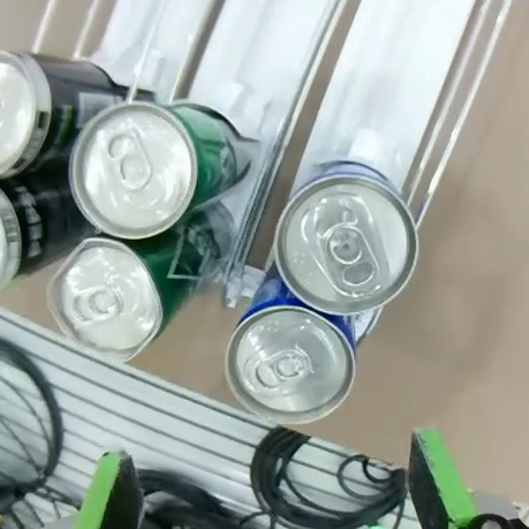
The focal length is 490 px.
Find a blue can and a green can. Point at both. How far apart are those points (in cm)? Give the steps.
Blue can: at (291, 353), depth: about 18.7 cm
Green can: at (117, 292), depth: about 18.1 cm
Difference across the image: about 7.2 cm
Depth difference = 18.7 - 18.1 = 0.6 cm
Distance = sqrt(difference across the image^2 + depth difference^2) = sqrt(7.2^2 + 0.6^2) = 7.2 cm
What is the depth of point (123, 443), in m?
0.566
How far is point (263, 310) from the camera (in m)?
0.181
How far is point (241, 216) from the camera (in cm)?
30.1
